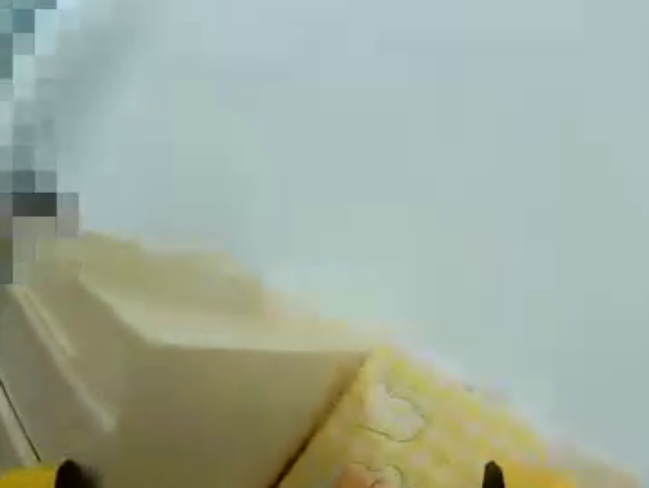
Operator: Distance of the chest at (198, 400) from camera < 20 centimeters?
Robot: Yes
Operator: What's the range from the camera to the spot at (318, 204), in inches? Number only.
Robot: 12.9
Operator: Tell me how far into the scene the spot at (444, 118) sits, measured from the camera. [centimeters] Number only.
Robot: 29.6
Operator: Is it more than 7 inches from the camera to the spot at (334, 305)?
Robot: Yes
